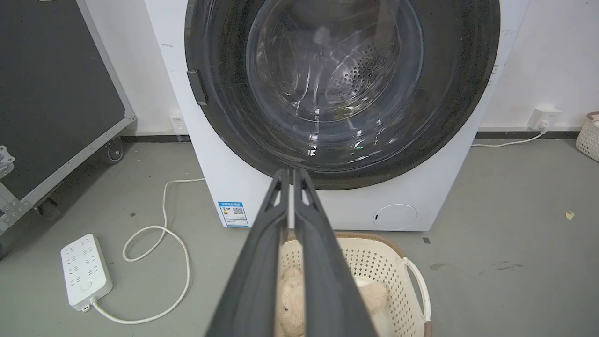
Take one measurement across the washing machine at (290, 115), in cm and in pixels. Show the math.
Real size ~ 59.0 cm
Opposite edges: (183, 115), (483, 115)
Apparent size = 483 - 183 = 300 px
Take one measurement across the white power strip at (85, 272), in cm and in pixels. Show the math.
Real size ~ 10.8 cm
Opposite edges: (65, 280), (106, 266)
Apparent size = sqrt((106 - 65)**2 + (280 - 266)**2) = 43 px
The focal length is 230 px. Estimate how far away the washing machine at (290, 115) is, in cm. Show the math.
Distance from the camera = focal length * real size / apparent size = 230 * 59.0 / 300 = 45.2 cm
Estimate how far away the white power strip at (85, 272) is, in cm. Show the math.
Distance from the camera = focal length * real size / apparent size = 230 * 10.8 / 43 = 57.8 cm
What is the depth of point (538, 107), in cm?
92.3
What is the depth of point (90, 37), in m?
0.83
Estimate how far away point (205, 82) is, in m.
0.40
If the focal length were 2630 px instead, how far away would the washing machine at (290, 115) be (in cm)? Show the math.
Distance from the camera = focal length * real size / apparent size = 2630 * 59.0 / 300 = 517.2 cm
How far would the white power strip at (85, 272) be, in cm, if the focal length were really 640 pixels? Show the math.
Distance from the camera = focal length * real size / apparent size = 640 * 10.8 / 43 = 160.7 cm
